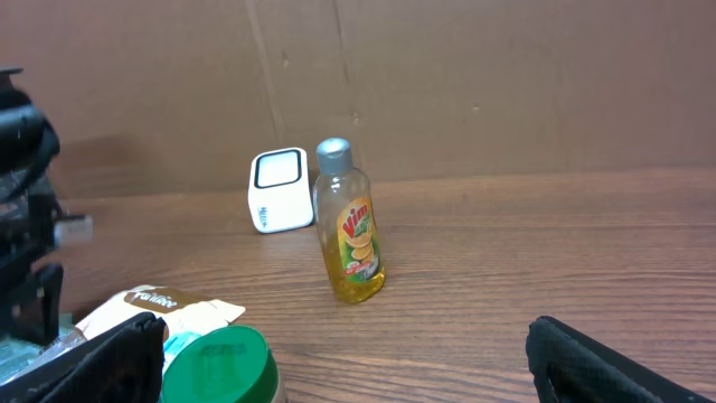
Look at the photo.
What lateral offset separates the yellow bottle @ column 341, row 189 from the gripper's fingertips? A rough figure will do. Answer in a sentence. -> Taken left-right from the claw, the yellow bottle is located 13 millimetres left.
Advance the TCP 140 millimetres along its approach direction: would it remain short of the yellow bottle? -> Yes.
